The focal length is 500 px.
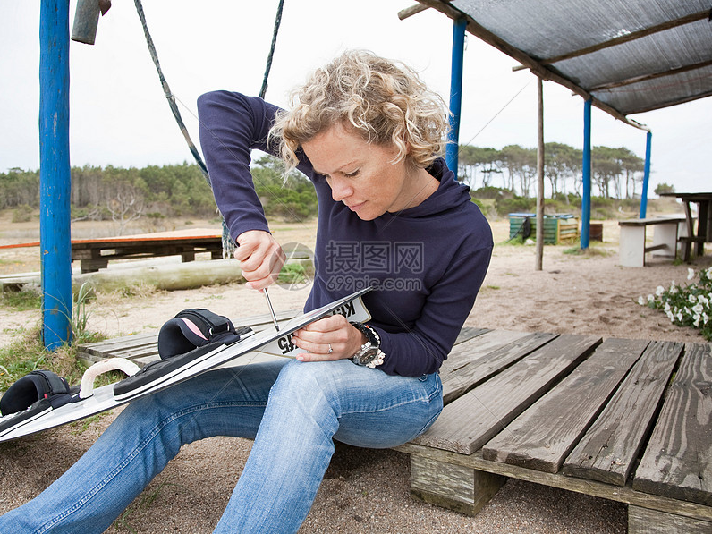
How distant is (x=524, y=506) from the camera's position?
3.84ft

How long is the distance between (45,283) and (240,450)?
4.11 ft

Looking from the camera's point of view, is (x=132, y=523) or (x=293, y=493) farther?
(x=132, y=523)

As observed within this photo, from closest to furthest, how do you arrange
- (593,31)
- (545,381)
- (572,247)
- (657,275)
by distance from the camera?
(545,381), (593,31), (657,275), (572,247)

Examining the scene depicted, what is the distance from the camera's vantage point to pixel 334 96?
0.92 metres

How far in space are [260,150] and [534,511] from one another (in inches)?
42.7

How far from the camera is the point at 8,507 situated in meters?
1.13

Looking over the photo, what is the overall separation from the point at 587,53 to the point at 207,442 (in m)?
4.58

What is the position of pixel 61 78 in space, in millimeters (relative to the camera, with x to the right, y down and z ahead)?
(-1236, -791, 2085)

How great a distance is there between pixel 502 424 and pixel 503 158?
30668 mm

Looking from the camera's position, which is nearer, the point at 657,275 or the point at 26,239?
the point at 657,275

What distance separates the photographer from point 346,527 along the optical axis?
1.08 meters

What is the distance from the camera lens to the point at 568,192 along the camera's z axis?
27.1 m

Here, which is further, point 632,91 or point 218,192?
point 632,91

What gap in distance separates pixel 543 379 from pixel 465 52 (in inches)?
113

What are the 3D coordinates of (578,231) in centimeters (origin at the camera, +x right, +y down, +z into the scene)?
(516, -83, 1182)

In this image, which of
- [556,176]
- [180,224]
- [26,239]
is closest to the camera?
[26,239]

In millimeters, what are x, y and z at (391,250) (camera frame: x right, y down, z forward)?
(77, -37, 1098)

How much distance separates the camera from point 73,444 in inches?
56.9

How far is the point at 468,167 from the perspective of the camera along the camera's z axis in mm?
26822

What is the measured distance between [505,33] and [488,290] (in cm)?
227

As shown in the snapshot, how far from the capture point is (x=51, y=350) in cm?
213

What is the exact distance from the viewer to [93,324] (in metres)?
3.52
